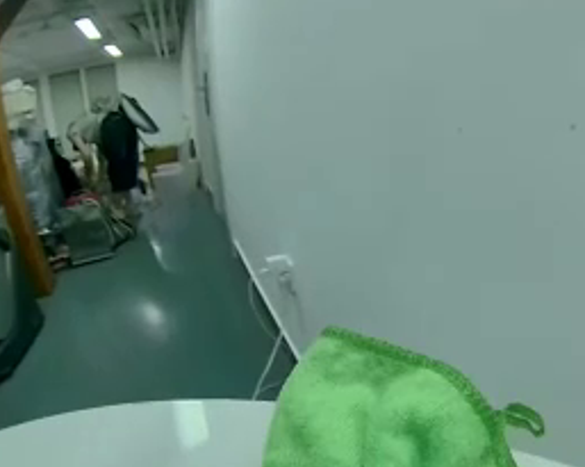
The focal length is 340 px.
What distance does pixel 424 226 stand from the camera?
36.9 cm

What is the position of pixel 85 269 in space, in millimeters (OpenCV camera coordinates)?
(-1423, 183, 2297)

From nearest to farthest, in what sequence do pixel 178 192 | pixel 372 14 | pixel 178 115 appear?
pixel 372 14
pixel 178 192
pixel 178 115

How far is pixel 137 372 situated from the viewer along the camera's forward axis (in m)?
1.31

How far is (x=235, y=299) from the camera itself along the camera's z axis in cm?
175.7

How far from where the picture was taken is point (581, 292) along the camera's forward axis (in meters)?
0.19

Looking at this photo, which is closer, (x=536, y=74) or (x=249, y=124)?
(x=536, y=74)

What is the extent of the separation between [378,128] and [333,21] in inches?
8.81

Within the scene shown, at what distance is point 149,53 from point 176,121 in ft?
3.05

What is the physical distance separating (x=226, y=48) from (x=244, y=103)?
460 mm

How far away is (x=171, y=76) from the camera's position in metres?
4.54

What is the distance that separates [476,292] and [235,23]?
1378 millimetres

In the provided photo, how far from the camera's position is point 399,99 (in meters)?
0.39

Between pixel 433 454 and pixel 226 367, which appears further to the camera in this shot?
pixel 226 367

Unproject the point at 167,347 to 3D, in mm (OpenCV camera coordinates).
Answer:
(-557, 465, 1439)

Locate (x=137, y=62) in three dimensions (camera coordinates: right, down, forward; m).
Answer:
(-1.953, -2.180, 4.326)

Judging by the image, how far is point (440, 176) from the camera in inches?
13.24

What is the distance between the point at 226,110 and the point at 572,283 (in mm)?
1741

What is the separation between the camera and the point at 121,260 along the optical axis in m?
2.37

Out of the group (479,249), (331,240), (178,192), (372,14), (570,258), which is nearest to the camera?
(570,258)

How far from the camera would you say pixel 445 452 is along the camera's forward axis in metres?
0.10

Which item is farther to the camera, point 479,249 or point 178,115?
point 178,115

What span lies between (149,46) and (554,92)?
5.07m
